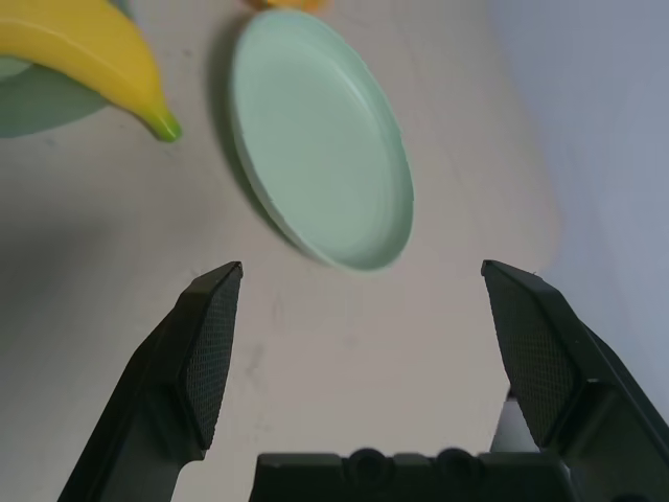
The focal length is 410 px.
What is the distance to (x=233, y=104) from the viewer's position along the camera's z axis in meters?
0.229

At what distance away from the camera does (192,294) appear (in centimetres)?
9.9

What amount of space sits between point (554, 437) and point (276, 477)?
0.061m

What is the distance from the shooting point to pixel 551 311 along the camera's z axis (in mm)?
94

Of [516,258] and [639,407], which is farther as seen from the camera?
[516,258]

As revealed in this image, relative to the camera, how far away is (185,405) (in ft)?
0.264

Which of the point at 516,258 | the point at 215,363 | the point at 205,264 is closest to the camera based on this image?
the point at 215,363

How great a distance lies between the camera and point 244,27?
9.83 inches

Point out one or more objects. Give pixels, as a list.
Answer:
- green plate (319,137)

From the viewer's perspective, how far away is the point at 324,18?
1.035 ft

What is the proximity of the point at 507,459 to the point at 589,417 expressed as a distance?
0.028m

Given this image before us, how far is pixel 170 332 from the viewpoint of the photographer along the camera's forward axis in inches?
3.47

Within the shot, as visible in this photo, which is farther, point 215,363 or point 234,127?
point 234,127

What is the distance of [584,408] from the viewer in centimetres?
7.8

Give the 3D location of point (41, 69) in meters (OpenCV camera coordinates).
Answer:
(-0.120, -0.075, 0.169)

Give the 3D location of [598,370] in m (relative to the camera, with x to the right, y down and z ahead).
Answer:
(0.051, 0.023, 0.078)
